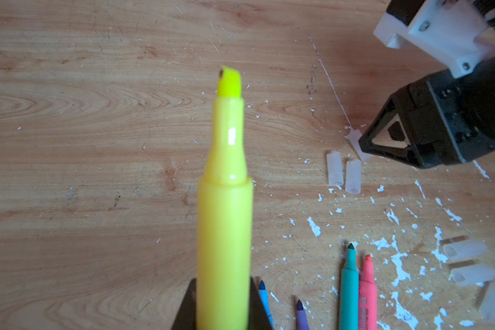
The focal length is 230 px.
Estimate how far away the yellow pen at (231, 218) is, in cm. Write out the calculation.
True size ≈ 1.4 cm
Edge pixels: (197, 218), (251, 219)
Size in pixels = √((251 − 197)² + (219 − 218)²) = 54 px
Depth = focal length × true size / size in pixels = 230 × 1.4 / 54 = 6.0 cm
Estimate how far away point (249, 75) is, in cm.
32.5
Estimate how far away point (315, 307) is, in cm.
21.8
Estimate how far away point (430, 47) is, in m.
0.186
